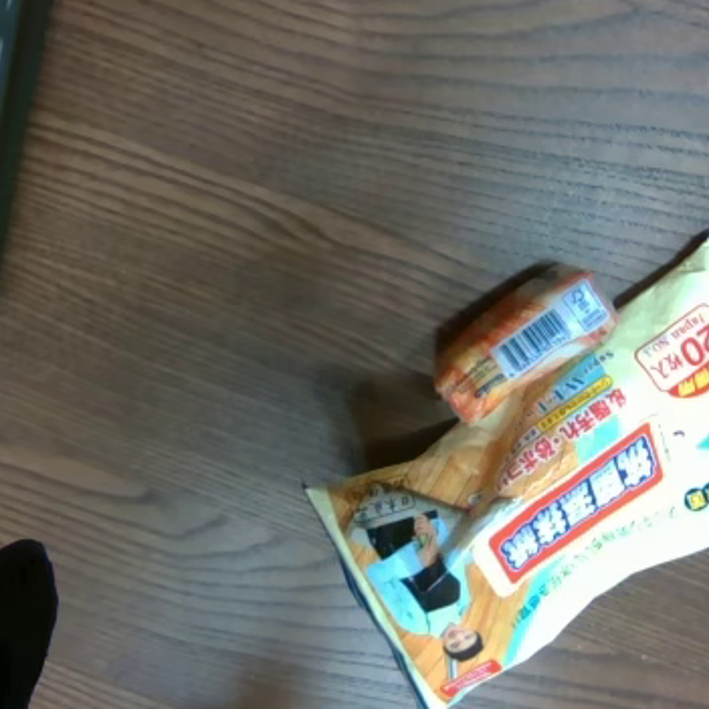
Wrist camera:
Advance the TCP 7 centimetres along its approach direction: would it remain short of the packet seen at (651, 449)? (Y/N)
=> Y
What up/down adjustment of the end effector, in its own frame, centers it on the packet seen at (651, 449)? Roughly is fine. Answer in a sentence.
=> For the arm to point straight at the packet seen at (651, 449), its up/down shift in the end effector's frame is 9 centimetres down.
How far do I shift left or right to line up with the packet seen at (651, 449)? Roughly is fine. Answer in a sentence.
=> Measured sideways from the fingers, the position of the packet seen at (651, 449) is 11 centimetres right.
